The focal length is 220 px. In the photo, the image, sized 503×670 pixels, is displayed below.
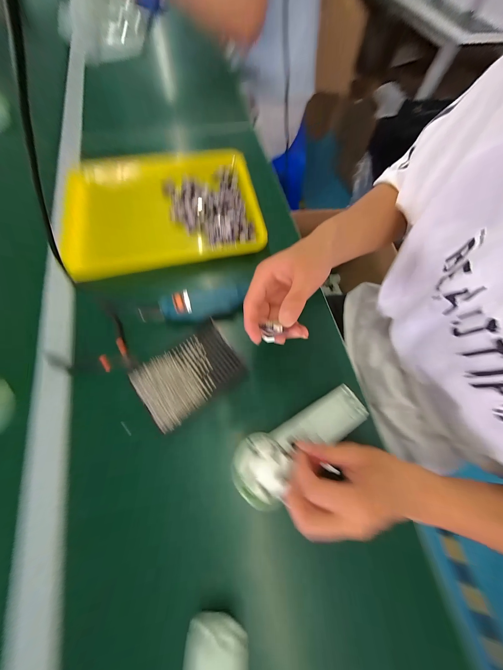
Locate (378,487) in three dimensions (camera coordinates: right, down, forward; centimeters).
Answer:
(12.5, 15.1, 21.8)

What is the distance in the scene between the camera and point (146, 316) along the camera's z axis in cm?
32.3

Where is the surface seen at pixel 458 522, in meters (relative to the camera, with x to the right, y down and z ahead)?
(0.213, 0.194, 0.227)

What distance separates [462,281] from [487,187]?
8.4 cm

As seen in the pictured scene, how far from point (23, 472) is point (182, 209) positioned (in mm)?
655

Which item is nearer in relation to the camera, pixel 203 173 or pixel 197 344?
pixel 197 344

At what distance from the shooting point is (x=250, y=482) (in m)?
0.229

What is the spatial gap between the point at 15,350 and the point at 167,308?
1.187 feet

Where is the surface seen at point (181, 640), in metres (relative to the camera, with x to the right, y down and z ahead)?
(-0.070, 0.306, 0.221)

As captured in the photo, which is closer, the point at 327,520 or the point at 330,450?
the point at 327,520

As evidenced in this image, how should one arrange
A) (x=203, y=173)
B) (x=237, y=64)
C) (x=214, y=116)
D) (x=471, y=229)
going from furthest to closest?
(x=214, y=116)
(x=237, y=64)
(x=203, y=173)
(x=471, y=229)

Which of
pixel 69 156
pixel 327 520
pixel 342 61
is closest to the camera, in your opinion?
pixel 327 520

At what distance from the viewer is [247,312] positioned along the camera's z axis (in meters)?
0.237

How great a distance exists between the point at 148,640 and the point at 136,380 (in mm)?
252

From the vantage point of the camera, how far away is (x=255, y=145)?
1.785 ft

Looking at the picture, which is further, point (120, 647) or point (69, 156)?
point (69, 156)

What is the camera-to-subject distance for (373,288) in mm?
480

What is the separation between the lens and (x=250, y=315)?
237 mm

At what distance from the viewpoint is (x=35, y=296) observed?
43.6 centimetres

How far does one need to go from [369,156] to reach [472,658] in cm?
202.5

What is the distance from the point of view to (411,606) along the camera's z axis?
0.918 m

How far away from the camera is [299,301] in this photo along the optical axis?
0.227 m

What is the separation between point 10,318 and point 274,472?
54.7cm
